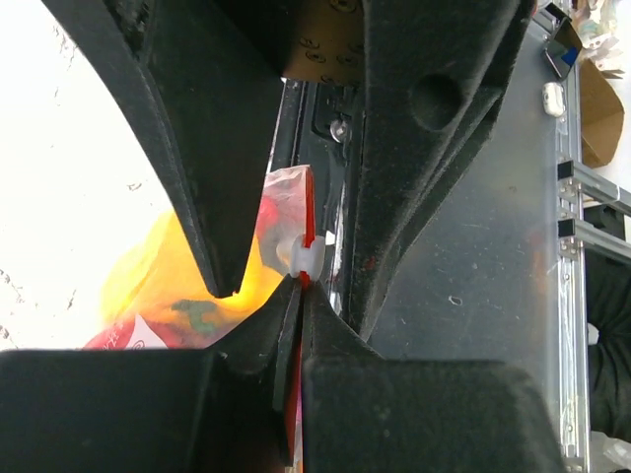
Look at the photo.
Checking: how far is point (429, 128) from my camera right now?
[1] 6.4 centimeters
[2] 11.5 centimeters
[1] 6.4 centimeters

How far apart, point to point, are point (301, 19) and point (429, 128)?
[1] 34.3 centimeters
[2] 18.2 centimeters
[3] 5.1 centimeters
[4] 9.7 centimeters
[3] 5.1 centimeters

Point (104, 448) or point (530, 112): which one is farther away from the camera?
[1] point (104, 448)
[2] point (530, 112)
[2] point (530, 112)

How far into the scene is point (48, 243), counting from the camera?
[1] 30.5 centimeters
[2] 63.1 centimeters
[1] 30.5 centimeters

